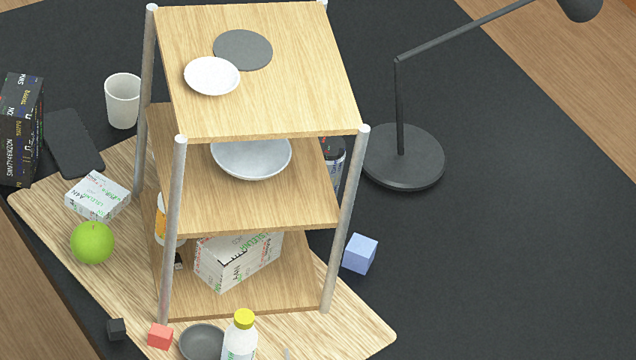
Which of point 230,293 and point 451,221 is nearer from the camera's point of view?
point 230,293

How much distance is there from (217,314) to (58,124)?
0.488 metres

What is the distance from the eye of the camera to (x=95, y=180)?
8.407 feet

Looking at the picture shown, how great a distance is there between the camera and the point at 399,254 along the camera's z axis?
257.9cm

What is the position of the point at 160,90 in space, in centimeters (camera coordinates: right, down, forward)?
(-28.2, -16.1, 277.3)

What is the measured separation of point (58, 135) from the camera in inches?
104.20

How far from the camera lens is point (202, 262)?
8.006 ft

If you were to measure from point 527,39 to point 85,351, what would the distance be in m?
1.545

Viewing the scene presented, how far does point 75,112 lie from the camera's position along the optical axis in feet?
8.825

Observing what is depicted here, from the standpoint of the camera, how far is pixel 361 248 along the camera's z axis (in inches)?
99.20

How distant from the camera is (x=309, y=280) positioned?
8.184 ft

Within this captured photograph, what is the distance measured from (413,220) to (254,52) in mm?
528

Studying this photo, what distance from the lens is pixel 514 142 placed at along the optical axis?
280.7 centimetres

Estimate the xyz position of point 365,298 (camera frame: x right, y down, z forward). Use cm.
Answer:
(7.7, 19.2, 250.3)

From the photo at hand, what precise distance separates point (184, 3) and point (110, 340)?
2.702 feet

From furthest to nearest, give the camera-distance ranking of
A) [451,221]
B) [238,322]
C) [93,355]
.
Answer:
[93,355]
[451,221]
[238,322]

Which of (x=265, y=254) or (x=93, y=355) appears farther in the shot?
(x=93, y=355)
